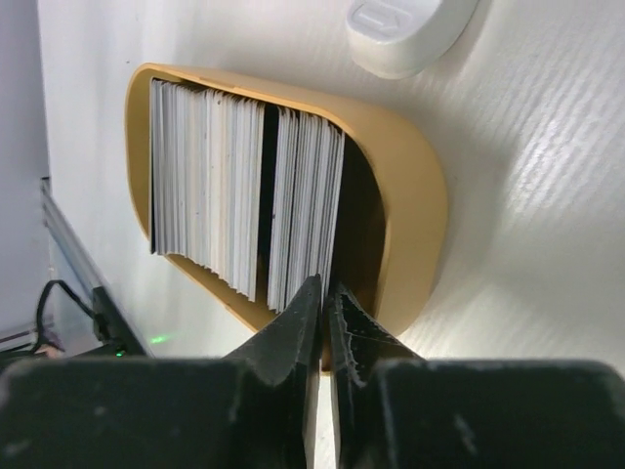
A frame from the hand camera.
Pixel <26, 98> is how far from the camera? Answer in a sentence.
It's roughly 525 mm from the lens.
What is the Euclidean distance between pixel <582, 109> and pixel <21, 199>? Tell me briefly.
Around 681 mm.
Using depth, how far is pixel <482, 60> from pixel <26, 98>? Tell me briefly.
~573 mm
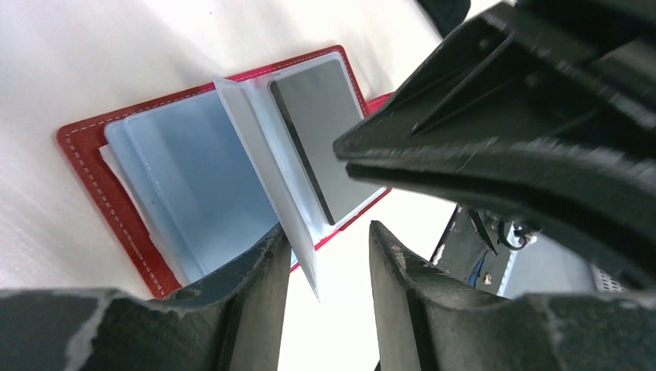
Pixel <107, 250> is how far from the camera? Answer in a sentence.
It's roughly 127 mm from the lens.
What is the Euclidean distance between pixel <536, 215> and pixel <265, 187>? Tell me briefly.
Around 106 mm.
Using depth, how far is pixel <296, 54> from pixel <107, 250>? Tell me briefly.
~136 mm
